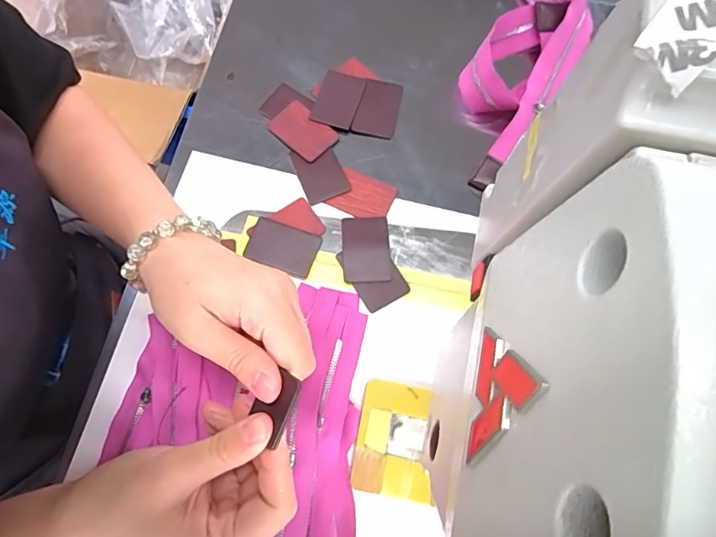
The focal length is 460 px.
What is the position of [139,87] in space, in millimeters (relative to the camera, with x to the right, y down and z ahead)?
(-280, -232, 573)

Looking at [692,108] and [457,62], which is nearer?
[692,108]

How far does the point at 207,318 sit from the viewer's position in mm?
228

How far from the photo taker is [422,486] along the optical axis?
30.6 centimetres

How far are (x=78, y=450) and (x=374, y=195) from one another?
276 millimetres

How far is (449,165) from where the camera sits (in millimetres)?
381

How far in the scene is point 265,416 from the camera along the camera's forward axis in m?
0.220

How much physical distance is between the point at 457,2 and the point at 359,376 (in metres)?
0.344

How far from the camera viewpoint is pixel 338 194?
14.34 inches

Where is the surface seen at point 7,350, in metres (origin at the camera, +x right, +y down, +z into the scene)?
(-0.204, 0.048, 0.254)

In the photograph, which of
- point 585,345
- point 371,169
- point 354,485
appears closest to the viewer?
point 585,345

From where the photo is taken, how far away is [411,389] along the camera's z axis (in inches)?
12.54

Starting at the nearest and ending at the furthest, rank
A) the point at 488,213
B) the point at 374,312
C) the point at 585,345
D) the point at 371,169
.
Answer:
the point at 585,345, the point at 488,213, the point at 374,312, the point at 371,169

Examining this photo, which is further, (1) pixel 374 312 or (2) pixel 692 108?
(1) pixel 374 312

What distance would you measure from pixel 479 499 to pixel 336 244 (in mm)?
247

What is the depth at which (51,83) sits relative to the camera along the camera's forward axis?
0.298 m

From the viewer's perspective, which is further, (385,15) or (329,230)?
(385,15)

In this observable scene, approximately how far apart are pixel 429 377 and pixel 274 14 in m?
0.335

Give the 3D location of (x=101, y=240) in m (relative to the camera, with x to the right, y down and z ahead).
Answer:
(-0.268, -0.029, 0.465)

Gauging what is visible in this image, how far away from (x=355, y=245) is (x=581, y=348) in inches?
10.27

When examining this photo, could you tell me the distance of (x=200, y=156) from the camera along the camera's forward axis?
0.369 metres

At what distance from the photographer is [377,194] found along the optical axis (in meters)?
0.366

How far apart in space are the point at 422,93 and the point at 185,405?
310mm
